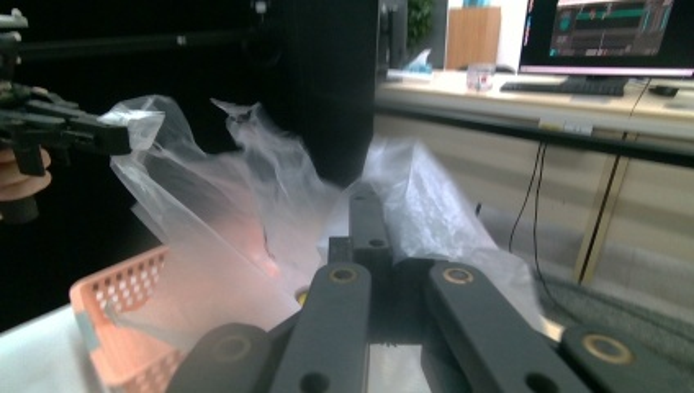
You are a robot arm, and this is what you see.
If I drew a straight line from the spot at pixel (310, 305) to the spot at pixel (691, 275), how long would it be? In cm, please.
198.0cm or so.
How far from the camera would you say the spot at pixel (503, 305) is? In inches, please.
About 2.4in.
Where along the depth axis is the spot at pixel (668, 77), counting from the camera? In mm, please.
Around 1311mm.
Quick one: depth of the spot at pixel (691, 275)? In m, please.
It's about 1.430m away.
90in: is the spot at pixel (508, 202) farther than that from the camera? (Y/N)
N.
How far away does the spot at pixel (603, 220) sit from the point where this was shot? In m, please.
Depth: 1.319m.
